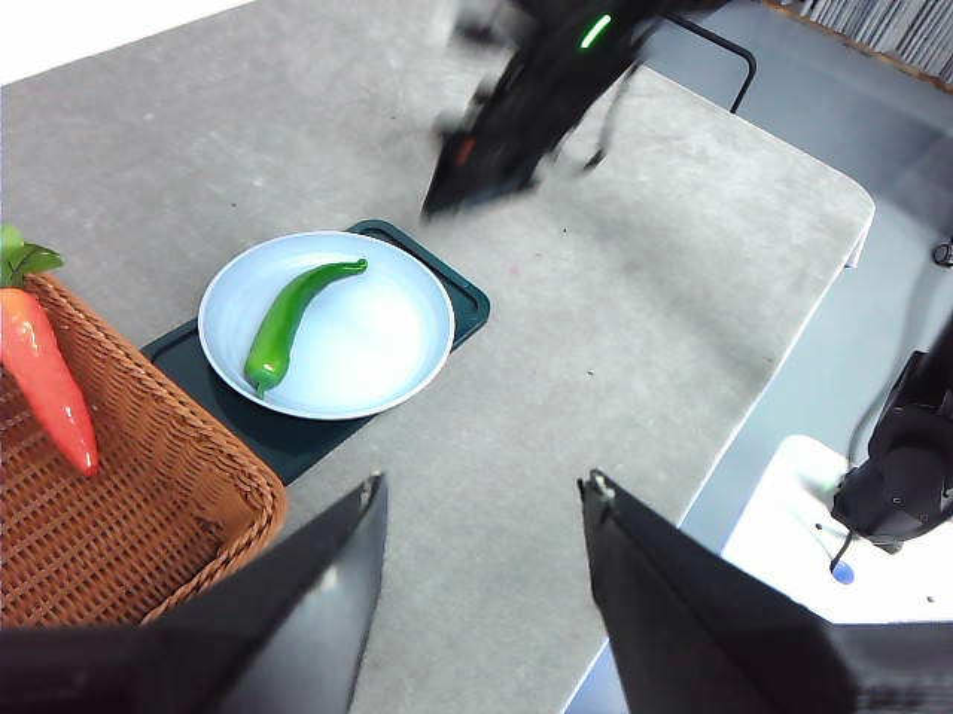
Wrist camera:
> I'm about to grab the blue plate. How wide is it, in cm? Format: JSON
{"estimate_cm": 20.5}
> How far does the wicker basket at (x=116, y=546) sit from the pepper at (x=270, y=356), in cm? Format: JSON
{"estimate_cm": 16.7}
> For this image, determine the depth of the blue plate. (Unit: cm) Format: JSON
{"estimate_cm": 58.3}
